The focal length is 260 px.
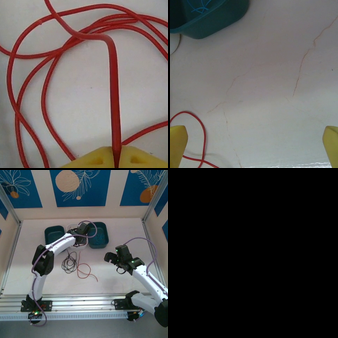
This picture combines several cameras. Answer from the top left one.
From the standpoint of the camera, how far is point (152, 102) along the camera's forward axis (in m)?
0.178

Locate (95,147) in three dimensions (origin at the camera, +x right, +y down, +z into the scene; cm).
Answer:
(0.9, 4.5, 18.5)

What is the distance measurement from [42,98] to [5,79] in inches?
1.30

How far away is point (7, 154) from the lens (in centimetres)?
18.7

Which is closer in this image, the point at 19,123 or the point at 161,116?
the point at 161,116

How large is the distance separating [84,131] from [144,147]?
4.4cm

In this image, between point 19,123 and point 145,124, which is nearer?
point 145,124

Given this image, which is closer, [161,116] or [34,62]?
[161,116]

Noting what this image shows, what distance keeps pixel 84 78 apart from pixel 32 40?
5.1 cm

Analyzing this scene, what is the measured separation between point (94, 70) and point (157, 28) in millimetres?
55

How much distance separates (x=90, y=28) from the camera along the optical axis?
0.189 meters

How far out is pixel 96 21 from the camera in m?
0.190

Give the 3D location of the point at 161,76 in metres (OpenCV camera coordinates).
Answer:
(0.055, -0.005, 0.177)

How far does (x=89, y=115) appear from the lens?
0.188 meters

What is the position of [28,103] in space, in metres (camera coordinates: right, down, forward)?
(-0.040, 0.014, 0.199)

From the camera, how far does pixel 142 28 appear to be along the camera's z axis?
182 millimetres

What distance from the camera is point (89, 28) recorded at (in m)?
0.190

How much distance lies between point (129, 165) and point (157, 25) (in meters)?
0.129

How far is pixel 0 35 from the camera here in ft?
0.677

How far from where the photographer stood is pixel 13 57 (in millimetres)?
204

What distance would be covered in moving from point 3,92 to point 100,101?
0.073 metres
